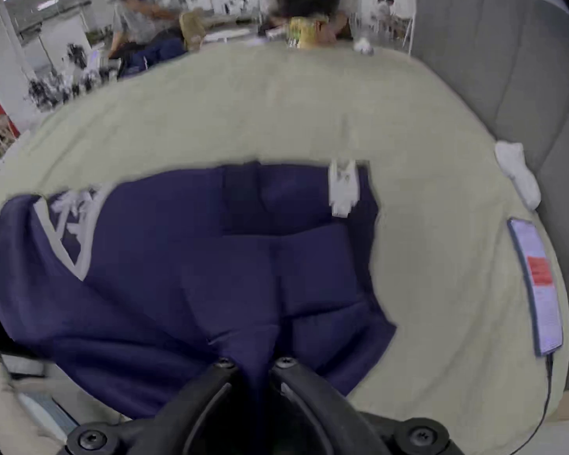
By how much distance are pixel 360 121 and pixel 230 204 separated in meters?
0.219

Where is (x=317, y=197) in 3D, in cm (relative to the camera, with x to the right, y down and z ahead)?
(2.4, -2.1, 15.8)

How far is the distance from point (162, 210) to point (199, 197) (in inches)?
1.13

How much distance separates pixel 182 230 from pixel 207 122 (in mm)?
196

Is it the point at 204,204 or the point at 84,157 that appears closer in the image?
the point at 204,204

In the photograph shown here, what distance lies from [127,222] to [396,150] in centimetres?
27.6

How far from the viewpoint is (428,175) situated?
0.214 metres

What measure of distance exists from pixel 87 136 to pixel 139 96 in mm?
147

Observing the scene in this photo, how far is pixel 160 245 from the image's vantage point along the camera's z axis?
13.0 centimetres

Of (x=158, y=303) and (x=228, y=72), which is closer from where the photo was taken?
(x=158, y=303)

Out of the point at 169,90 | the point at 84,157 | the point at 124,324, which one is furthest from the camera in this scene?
the point at 169,90

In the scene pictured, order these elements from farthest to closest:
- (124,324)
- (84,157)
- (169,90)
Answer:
(169,90) > (84,157) > (124,324)

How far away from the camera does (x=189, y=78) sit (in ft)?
1.271

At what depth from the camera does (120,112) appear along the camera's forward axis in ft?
1.089

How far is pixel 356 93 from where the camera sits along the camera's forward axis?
316mm

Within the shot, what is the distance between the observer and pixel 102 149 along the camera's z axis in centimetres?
25.9

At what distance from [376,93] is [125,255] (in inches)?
16.31

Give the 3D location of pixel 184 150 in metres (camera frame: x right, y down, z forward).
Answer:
(-0.113, -0.092, 0.234)

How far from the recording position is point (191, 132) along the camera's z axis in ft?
0.828

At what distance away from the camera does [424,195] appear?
0.659 ft

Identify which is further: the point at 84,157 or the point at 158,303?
the point at 84,157

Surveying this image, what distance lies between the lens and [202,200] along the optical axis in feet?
0.470

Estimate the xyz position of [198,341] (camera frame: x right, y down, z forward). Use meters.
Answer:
(-0.046, 0.062, 0.104)
